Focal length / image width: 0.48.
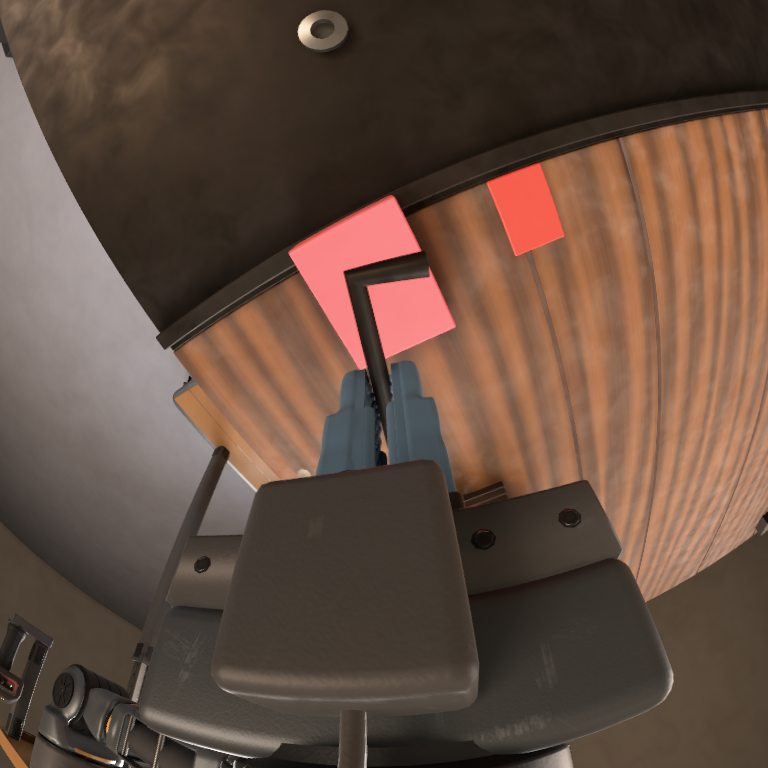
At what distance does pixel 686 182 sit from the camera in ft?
0.91

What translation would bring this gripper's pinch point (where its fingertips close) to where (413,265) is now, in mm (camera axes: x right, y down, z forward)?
(10, -44, -38)

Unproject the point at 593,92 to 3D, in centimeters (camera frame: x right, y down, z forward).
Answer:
(20.8, -28.9, 24.0)

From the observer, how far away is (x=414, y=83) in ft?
0.82

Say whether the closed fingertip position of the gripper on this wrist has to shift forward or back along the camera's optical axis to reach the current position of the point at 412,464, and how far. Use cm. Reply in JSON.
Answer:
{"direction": "back", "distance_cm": 10.3}

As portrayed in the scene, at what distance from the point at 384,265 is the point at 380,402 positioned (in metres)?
0.06

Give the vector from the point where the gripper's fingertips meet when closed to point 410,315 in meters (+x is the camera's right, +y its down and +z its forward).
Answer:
(0.023, -0.065, 0.163)

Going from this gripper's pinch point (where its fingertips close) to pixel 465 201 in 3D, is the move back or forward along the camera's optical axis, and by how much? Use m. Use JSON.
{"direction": "forward", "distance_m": 0.150}

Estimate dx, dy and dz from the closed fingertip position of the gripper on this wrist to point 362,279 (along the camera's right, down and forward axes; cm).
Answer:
(-0.8, -4.0, -3.6)

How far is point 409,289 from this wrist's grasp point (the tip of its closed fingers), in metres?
0.17

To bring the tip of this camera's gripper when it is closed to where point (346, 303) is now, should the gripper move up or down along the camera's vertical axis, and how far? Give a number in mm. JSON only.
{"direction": "up", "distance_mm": 74}

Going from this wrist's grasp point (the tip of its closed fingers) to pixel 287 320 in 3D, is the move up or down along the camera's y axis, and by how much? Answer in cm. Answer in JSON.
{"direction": "up", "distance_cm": 7.0}

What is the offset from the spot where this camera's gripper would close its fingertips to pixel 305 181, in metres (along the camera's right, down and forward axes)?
(-0.073, -0.190, 0.139)

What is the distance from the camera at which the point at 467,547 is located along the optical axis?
0.06m

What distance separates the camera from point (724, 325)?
0.37m

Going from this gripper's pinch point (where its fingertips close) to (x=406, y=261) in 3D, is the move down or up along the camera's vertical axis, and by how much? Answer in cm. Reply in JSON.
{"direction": "up", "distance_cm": 4.6}

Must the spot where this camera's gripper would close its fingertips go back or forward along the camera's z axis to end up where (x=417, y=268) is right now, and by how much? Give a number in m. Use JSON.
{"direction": "back", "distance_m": 0.038}

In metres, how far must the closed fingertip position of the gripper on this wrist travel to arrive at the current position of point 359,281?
0.05
